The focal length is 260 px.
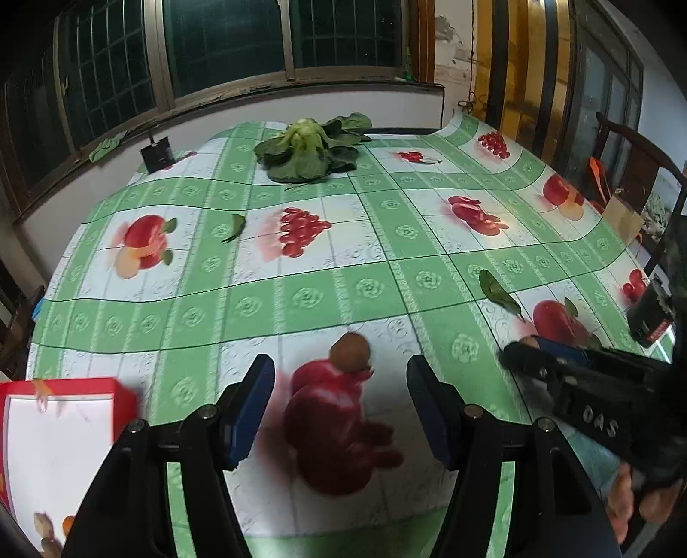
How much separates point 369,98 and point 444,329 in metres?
1.250

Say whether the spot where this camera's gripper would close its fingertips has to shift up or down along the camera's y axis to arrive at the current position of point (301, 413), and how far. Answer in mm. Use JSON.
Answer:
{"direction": "down", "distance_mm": 38}

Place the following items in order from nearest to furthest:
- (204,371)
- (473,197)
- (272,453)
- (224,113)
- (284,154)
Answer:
1. (272,453)
2. (204,371)
3. (473,197)
4. (284,154)
5. (224,113)

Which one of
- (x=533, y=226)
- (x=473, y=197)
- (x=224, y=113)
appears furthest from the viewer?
(x=224, y=113)

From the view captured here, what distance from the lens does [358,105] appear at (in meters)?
1.025

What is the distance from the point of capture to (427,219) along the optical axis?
0.275 meters

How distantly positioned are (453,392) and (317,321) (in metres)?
0.119

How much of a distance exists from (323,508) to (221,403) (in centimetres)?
8.6

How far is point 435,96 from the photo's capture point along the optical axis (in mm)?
1037

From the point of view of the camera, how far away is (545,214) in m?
0.292

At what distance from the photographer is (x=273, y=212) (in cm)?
29.5

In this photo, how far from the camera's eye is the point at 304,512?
103mm

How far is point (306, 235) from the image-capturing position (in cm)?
25.9

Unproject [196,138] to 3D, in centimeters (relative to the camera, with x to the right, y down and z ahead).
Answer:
(-65.6, -69.3, 93.3)

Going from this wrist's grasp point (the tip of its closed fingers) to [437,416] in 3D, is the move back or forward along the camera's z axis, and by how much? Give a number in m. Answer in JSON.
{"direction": "back", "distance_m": 0.054}

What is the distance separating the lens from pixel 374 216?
27.8 cm

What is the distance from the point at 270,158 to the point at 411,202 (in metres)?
0.223

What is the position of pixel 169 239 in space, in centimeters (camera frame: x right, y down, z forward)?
(-19.4, -5.8, 25.1)

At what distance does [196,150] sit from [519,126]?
137.9cm

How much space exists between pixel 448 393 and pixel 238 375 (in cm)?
13.3

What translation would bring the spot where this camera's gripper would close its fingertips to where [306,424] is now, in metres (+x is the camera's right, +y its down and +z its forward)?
(-0.019, 0.043, 0.009)

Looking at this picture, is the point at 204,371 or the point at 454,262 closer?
the point at 204,371

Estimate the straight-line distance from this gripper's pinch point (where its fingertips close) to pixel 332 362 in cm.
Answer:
3.2

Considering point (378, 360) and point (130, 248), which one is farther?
point (130, 248)

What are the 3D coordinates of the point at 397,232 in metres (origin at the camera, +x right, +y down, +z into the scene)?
(0.057, -0.058, 0.257)

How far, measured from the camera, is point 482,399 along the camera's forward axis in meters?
0.142

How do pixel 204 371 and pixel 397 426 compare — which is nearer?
pixel 397 426
